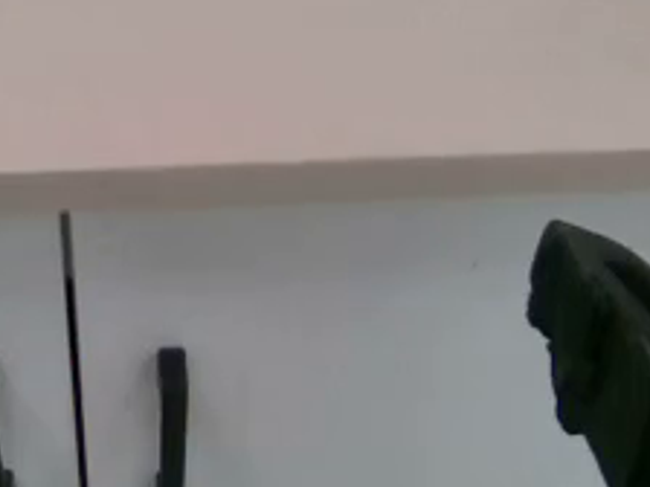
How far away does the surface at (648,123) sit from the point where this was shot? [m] 0.373 m
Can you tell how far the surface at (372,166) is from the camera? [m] 0.343 m
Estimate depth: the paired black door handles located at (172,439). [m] 0.391 m
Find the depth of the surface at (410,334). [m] 0.411 m
